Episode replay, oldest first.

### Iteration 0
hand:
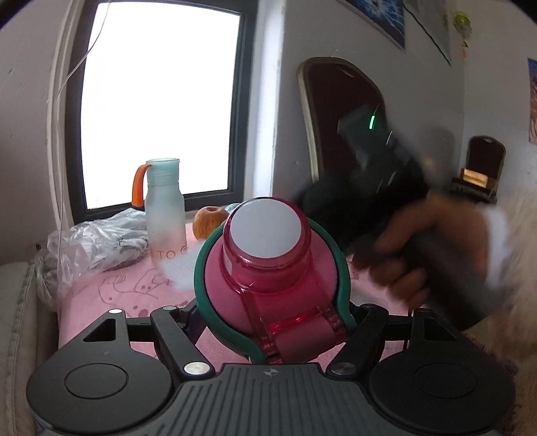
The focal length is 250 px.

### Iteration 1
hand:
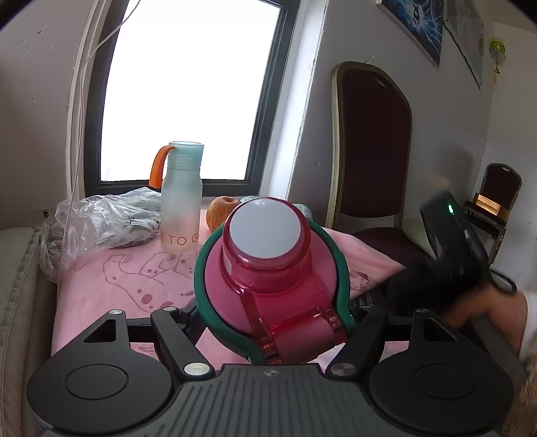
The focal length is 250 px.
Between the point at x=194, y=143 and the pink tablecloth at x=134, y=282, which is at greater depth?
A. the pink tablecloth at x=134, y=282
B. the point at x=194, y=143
B

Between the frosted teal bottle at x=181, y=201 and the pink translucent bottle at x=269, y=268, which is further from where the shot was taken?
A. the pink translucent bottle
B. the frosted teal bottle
B

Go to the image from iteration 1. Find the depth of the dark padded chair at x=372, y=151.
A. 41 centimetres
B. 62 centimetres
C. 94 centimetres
B

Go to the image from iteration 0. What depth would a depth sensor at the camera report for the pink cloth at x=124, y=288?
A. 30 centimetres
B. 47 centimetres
A

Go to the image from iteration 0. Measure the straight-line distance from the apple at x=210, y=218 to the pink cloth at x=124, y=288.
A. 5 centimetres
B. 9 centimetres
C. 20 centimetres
C

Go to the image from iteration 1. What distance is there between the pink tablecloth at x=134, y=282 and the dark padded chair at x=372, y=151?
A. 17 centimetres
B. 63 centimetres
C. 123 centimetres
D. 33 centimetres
B

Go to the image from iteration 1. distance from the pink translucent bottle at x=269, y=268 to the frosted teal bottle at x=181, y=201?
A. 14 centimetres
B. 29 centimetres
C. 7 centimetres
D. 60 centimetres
B

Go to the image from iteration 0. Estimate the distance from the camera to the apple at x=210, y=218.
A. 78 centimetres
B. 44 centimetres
B

